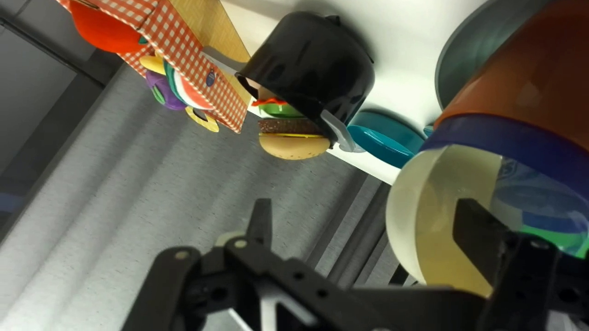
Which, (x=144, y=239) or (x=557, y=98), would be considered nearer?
(x=557, y=98)

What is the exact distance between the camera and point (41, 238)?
1.41 m

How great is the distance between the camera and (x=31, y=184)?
2.26m

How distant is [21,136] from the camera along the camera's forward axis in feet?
7.35

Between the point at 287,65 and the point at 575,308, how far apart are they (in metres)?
0.23

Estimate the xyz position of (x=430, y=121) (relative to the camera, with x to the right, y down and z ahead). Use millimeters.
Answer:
(144, -48, 363)

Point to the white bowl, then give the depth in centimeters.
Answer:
(436, 207), 14.8 centimeters

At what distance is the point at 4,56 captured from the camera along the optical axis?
1.92m

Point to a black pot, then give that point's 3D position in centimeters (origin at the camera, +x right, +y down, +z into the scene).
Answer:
(318, 64), at (1.8, -8.4, 27.8)

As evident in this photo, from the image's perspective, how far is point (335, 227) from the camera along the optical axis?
3.869 feet

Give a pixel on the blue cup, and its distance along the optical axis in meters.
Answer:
(506, 135), 0.131 meters

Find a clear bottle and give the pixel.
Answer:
(538,184)

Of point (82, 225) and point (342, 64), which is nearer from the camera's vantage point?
point (342, 64)

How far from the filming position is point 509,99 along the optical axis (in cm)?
13.8

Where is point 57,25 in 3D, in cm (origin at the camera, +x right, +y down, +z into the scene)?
(-146.8, -87.1, 208.0)

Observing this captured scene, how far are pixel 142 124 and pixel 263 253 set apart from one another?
148.7cm

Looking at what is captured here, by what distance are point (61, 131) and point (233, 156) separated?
1.68 meters

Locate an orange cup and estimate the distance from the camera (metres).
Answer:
[533, 78], 0.140 metres

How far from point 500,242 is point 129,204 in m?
1.46

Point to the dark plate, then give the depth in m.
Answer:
[465,51], 0.194 m

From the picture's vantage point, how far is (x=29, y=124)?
224.1 centimetres

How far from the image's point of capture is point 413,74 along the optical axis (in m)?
0.30

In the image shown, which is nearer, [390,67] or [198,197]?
[390,67]
